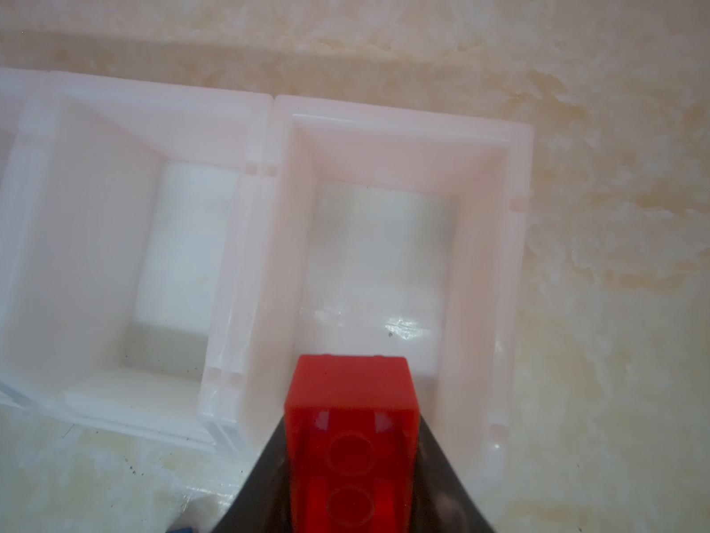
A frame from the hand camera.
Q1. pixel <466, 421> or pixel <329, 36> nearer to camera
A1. pixel <466, 421>

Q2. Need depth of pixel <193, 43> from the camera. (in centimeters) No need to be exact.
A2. 23

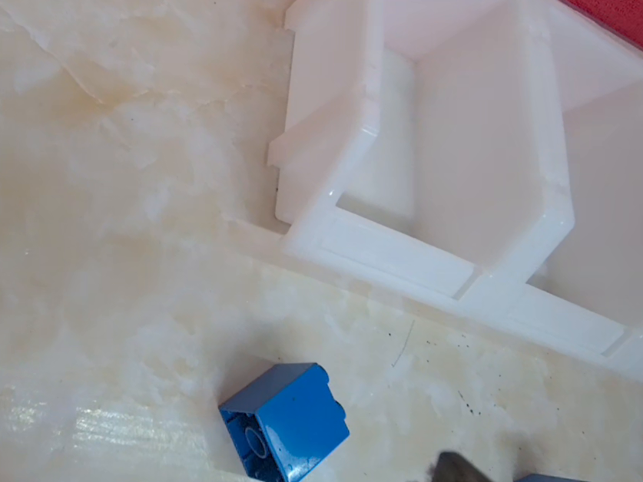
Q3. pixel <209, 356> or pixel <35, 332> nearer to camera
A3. pixel <35, 332>

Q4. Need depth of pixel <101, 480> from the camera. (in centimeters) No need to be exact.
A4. 20

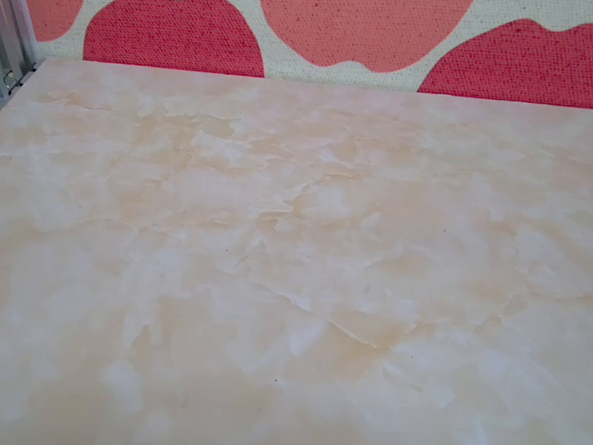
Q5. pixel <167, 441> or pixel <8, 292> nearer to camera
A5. pixel <167, 441>

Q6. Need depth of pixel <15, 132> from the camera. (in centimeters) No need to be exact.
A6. 28

